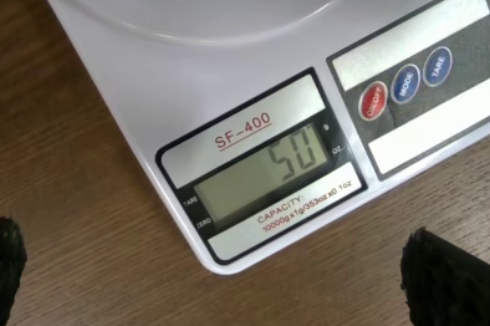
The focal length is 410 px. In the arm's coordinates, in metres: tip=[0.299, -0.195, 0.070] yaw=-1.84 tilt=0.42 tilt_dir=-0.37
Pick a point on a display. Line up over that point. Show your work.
Display: pixel (282, 162)
Spot straight below the gripper: (211, 188)
Error right in the picture ≈ 0.027 m
Error up in the picture ≈ 0.010 m
Picture right, in the arm's axes = (cos(yaw), sin(yaw)) = (cos(-1.84), sin(-1.84)) = (-0.266, -0.964)
Picture up, in the arm's axes = (-sin(yaw), cos(yaw)) = (0.964, -0.266)
Move = error right × picture right + error up × picture up = 0.027 × (-0.266, -0.964) + 0.010 × (0.964, -0.266) = (0.002, -0.029) m
New position = tip + move = (0.299, -0.195) + (0.002, -0.029) = (0.301, -0.224) m
Distance to move = √(0.002² + (-0.029)²) = 0.029 m
Lined up before moving (within 0.02 m)? 0.029 ≥ 0.02, so no
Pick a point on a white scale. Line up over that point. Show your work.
White scale: pixel (296, 92)
Spot straight below the gripper: (211, 188)
Error right in the picture ≈ 0.031 m
Error up in the picture ≈ 0.037 m
Picture right, in the arm's axes = (cos(yaw), sin(yaw)) = (cos(-1.84), sin(-1.84)) = (-0.266, -0.964)
Picture up, in the arm's axes = (-sin(yaw), cos(yaw)) = (0.964, -0.266)
Move = error right × picture right + error up × picture up = 0.031 × (-0.266, -0.964) + 0.037 × (0.964, -0.266) = (0.027, -0.040) m
New position = tip + move = (0.299, -0.195) + (0.027, -0.040) = (0.326, -0.235) m
Distance to move = √(0.027² + (-0.040)²) = 0.048 m
Lined up before moving (within 0.02 m)? 0.048 ≥ 0.02, so no
